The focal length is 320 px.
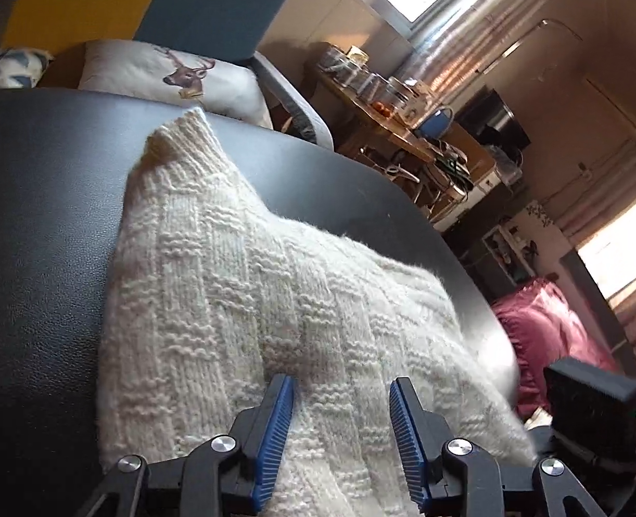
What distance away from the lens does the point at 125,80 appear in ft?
1.648

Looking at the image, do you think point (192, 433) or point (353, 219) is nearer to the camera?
point (192, 433)

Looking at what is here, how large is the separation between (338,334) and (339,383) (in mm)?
21

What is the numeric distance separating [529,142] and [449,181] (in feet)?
4.360

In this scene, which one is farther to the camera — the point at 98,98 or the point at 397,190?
the point at 397,190

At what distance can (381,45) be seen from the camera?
130.7 centimetres

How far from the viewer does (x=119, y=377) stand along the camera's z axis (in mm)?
96

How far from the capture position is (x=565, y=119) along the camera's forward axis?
79.37 inches

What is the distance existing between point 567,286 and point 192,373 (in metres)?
2.868

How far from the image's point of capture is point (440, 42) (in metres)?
1.225

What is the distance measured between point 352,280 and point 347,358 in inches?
1.58

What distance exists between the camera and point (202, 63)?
65.7 cm

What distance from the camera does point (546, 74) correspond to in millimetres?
1857

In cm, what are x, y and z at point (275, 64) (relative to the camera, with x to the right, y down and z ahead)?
(-18.9, -82.4, 116.7)

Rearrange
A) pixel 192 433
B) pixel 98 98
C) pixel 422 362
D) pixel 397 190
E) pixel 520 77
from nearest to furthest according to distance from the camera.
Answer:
1. pixel 192 433
2. pixel 422 362
3. pixel 98 98
4. pixel 397 190
5. pixel 520 77

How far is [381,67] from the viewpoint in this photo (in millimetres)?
1422

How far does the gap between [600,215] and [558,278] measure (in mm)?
696

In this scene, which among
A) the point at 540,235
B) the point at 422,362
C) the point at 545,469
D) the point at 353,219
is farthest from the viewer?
the point at 540,235

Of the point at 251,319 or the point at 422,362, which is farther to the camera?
the point at 422,362

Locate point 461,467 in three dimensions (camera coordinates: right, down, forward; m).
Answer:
(0.037, 0.053, 0.064)

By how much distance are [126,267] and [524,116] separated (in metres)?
3.170

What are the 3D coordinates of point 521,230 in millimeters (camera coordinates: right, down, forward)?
(1713, -284, 2322)

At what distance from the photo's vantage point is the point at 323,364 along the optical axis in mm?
125
